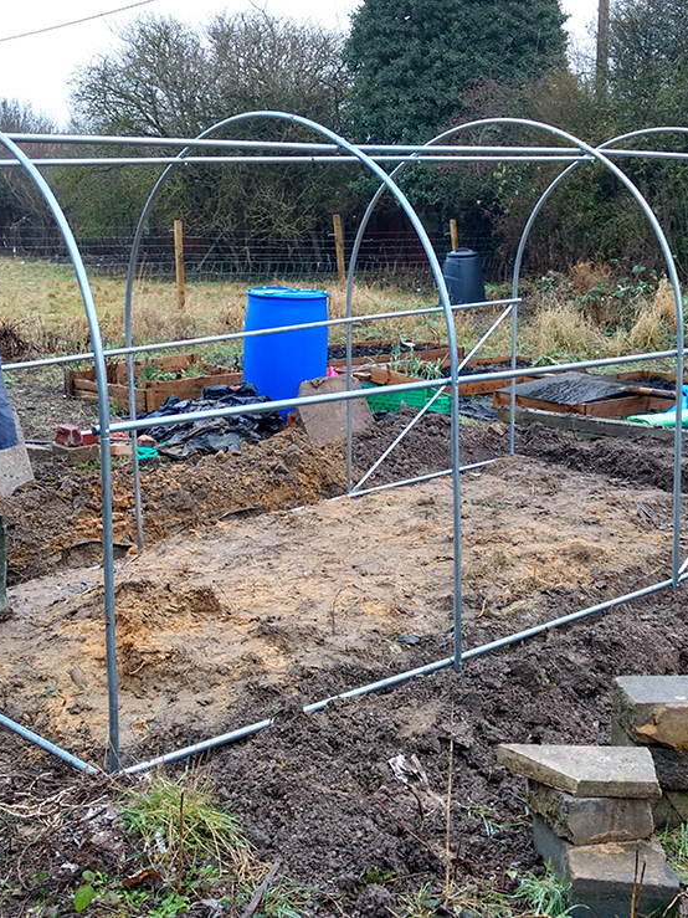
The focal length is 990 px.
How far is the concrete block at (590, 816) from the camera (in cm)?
258.8
